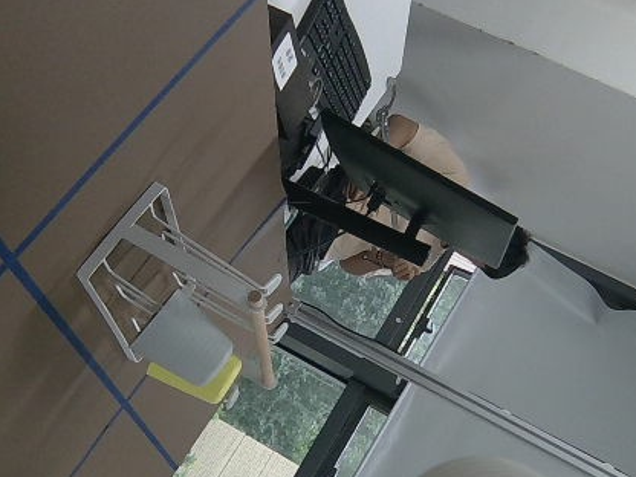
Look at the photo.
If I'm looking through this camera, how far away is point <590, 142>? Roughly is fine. approximately 243 cm
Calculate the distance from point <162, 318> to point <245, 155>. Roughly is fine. approximately 32 cm
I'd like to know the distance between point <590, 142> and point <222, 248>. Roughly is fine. approximately 181 cm
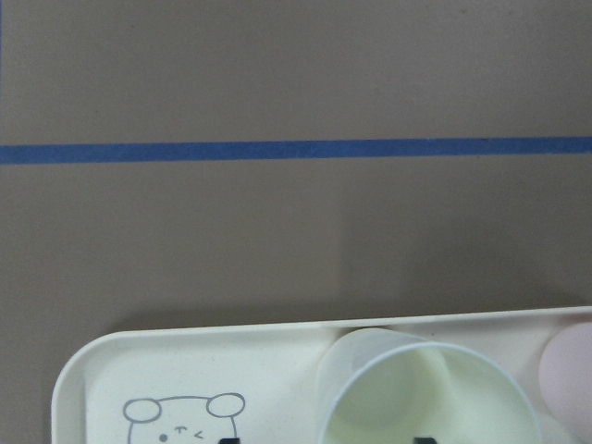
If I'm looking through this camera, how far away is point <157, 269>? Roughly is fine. approximately 22 cm
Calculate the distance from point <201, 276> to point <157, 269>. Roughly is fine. approximately 2 cm
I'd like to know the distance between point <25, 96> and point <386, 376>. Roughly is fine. approximately 24 cm
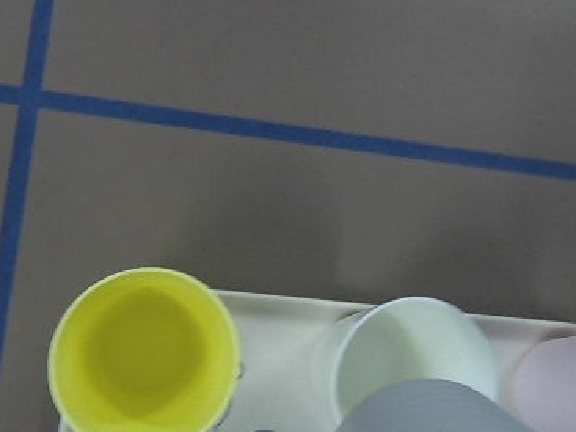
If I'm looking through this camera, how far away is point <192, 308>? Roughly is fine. approximately 36 cm
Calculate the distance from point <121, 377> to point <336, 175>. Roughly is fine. approximately 16 cm
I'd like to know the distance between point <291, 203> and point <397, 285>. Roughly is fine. approximately 8 cm
